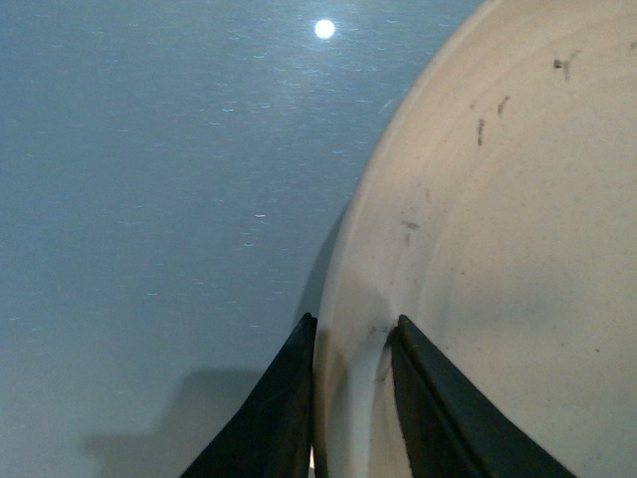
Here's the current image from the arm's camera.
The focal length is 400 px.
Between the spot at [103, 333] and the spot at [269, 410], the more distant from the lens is the spot at [103, 333].
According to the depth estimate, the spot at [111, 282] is 11.4 centimeters from the camera.
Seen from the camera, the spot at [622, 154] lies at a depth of 11.2 centimeters.
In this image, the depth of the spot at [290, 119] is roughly 11.7 centimeters.
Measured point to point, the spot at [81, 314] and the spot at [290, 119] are 8.2 centimeters apart.
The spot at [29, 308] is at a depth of 11.2 centimeters.
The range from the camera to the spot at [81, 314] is 11.3 centimeters.
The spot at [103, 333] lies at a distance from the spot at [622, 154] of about 15.7 centimeters.
